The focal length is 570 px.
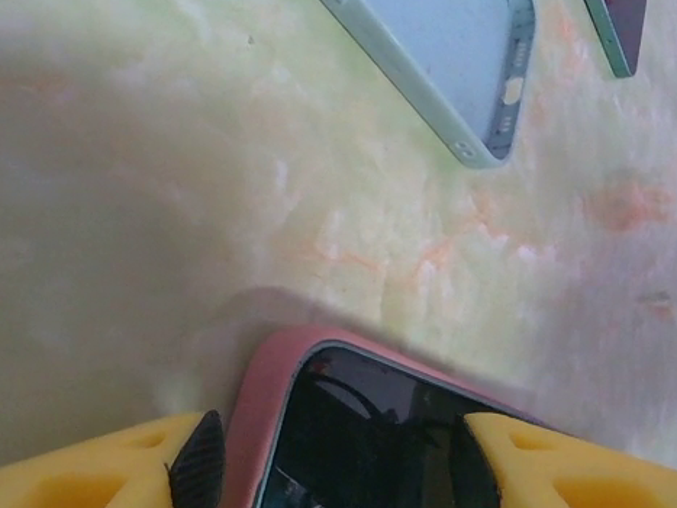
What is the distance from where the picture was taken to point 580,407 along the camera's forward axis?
252mm

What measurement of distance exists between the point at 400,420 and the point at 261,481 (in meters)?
0.040

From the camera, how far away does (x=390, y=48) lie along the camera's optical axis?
138 millimetres

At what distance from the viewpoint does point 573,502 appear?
0.224 feet

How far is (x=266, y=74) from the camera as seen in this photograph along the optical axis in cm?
11.7

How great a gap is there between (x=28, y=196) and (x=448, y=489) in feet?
0.376

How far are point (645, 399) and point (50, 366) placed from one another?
0.338 meters

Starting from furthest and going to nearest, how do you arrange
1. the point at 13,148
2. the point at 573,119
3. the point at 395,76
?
1. the point at 573,119
2. the point at 395,76
3. the point at 13,148

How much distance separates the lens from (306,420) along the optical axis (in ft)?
0.353

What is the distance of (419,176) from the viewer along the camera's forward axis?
0.523ft

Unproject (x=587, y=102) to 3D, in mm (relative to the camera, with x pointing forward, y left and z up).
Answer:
(266, -118, 72)

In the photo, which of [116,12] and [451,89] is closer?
[116,12]

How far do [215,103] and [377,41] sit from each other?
0.163 feet

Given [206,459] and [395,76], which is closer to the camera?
[206,459]

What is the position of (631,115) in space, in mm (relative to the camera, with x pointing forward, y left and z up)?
(323, -168, 79)

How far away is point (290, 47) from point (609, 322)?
23.0 cm

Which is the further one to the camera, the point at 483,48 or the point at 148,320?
the point at 483,48

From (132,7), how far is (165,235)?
0.039 metres

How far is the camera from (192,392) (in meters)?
0.103

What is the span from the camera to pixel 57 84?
85 mm

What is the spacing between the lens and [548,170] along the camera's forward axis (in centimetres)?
22.9

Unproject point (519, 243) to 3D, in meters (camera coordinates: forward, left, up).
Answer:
(0.208, -0.066, 0.004)

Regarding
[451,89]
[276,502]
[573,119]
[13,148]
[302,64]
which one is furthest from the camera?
[573,119]
